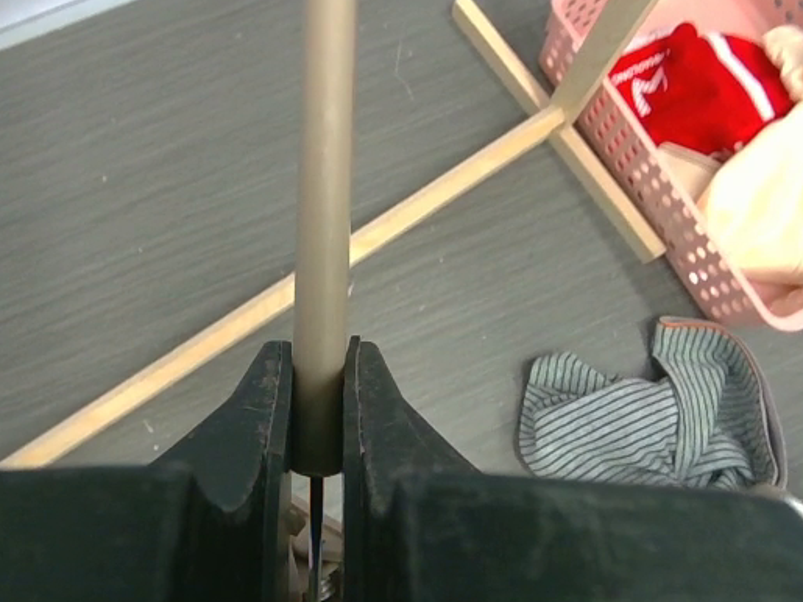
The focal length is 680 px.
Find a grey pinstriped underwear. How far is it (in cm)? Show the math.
Pixel: (682, 429)
Edge pixels: (524, 396), (772, 406)
Span in the image = sqrt((772 - 524)^2 + (406 - 396)^2) = 248 px
Real span ≈ 18.9 cm
Depth = focal length * real span / span in the image = 680 * 18.9 / 248 = 51.8 cm
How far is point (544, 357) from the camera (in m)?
0.532
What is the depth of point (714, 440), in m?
0.512
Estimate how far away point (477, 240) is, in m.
0.555
